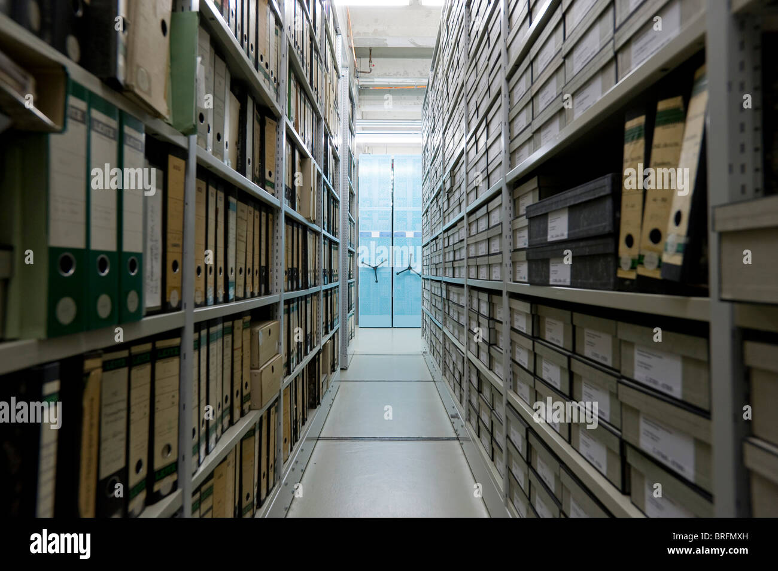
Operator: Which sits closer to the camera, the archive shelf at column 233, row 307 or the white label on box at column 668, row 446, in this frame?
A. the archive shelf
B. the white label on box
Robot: B. the white label on box
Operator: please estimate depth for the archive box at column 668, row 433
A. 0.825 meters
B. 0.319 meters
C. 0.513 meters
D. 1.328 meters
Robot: A. 0.825 meters
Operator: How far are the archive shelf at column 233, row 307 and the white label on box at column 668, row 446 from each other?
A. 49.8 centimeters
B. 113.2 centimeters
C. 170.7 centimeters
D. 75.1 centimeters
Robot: B. 113.2 centimeters
